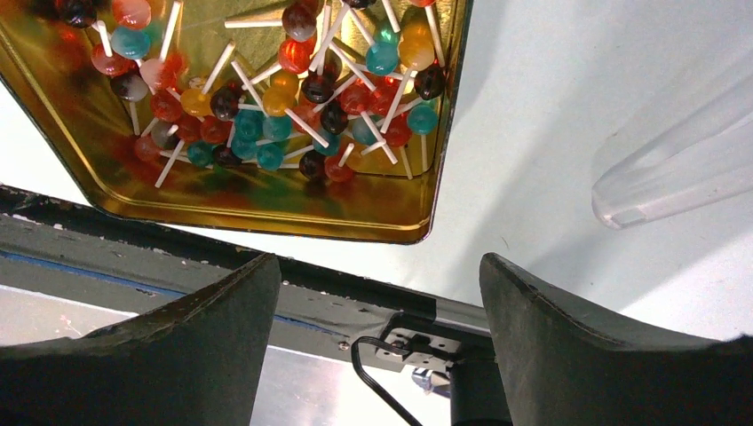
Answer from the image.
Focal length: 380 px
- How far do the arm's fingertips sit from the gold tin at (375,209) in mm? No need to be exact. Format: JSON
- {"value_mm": 60}
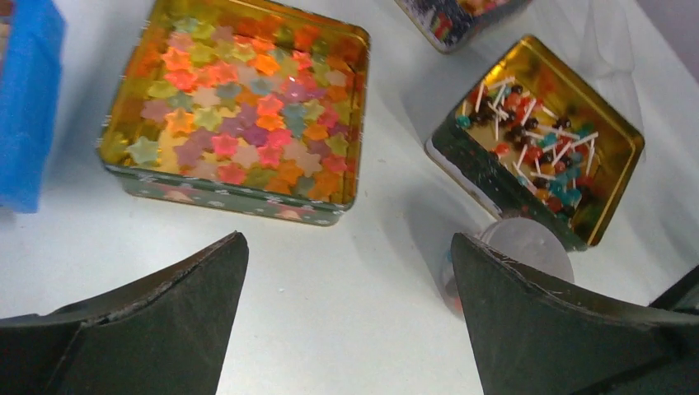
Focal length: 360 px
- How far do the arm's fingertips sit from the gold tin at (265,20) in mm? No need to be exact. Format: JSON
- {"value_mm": 249}
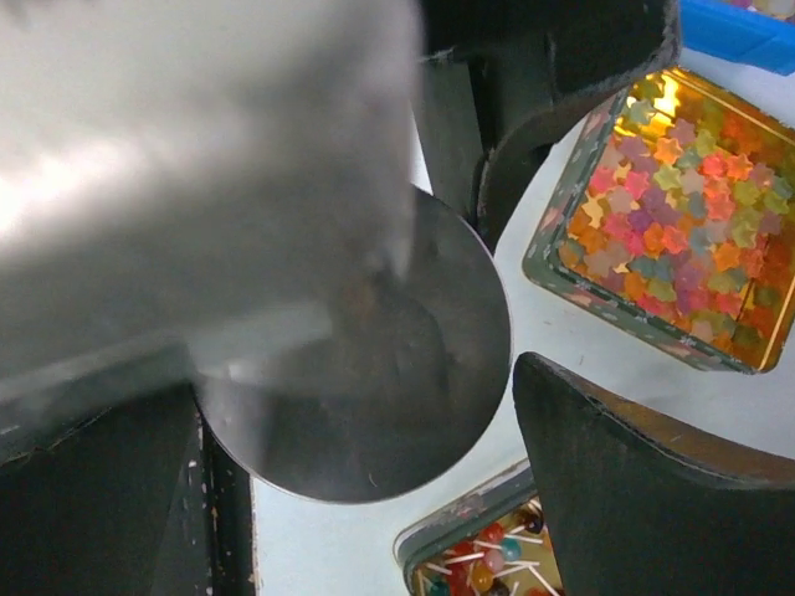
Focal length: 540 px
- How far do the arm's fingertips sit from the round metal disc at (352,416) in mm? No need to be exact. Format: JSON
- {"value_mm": 22}
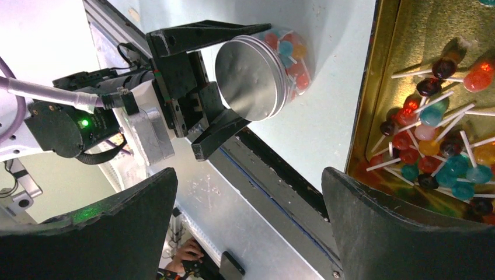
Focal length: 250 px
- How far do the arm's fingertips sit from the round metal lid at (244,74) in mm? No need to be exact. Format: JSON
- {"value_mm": 117}
